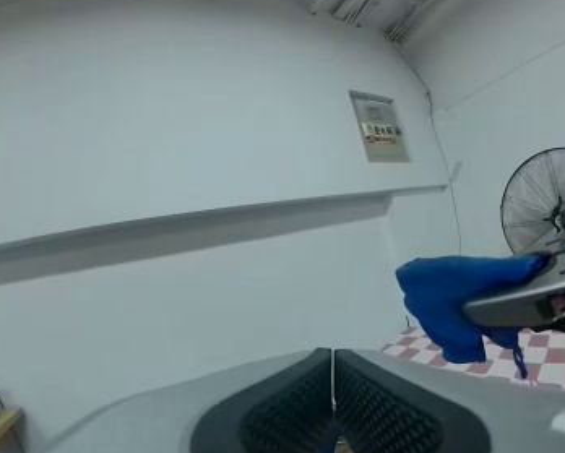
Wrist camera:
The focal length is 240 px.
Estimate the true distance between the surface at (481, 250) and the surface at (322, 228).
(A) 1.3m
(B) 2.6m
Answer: A
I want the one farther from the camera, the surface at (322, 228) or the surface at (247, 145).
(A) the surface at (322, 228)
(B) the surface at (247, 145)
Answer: A
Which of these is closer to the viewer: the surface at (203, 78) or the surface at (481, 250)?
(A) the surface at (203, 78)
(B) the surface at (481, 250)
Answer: A
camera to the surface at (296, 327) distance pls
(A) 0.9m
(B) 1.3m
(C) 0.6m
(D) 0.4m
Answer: B
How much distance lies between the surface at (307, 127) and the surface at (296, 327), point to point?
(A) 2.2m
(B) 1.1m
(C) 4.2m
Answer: B
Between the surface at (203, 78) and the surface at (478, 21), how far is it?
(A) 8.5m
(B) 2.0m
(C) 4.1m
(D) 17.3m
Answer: B
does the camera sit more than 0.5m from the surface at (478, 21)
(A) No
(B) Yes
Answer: B
